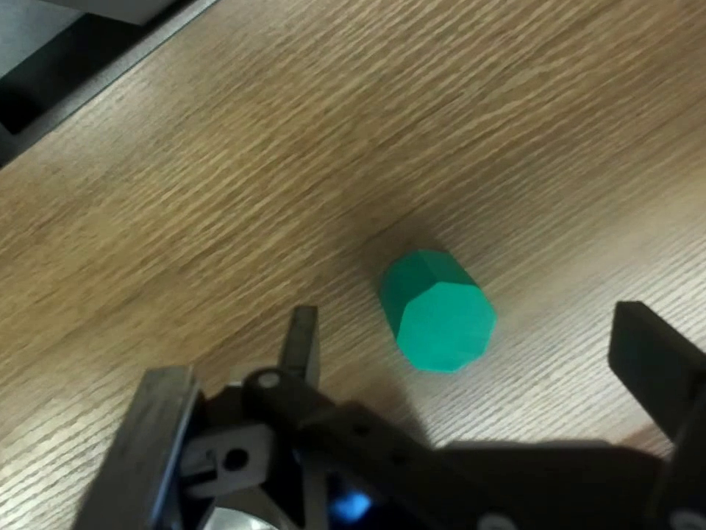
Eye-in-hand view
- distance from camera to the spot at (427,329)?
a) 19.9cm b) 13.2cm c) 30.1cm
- a
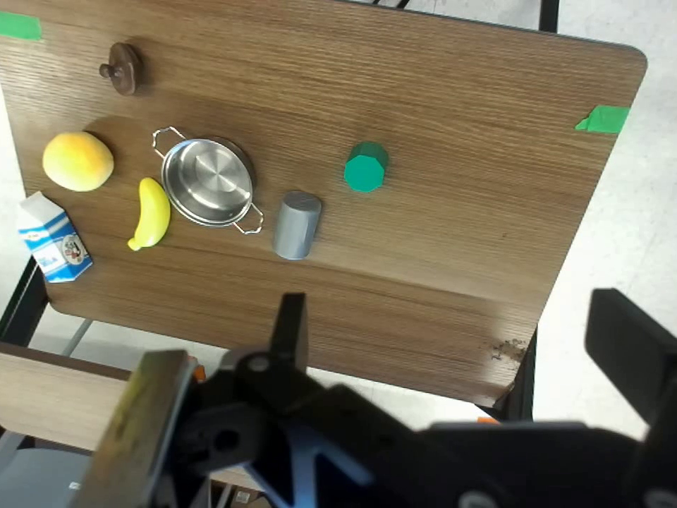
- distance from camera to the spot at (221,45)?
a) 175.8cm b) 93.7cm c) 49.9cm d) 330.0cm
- c
